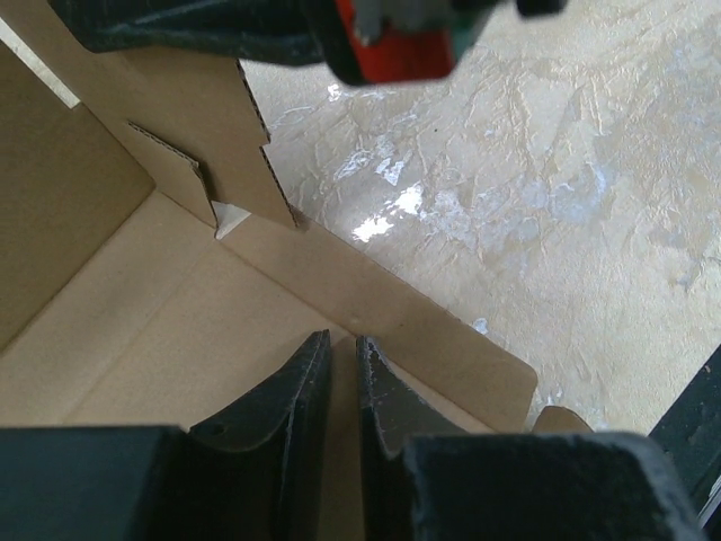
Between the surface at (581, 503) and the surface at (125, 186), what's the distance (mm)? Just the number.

158

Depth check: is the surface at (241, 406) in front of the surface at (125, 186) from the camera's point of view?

yes

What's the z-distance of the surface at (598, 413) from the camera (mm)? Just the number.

159

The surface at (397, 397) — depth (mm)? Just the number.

92

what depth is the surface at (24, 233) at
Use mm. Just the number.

126

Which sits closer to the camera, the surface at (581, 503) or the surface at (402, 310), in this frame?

surface at (581, 503)

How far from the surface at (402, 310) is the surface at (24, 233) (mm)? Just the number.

120

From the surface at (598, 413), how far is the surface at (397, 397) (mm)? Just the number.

106

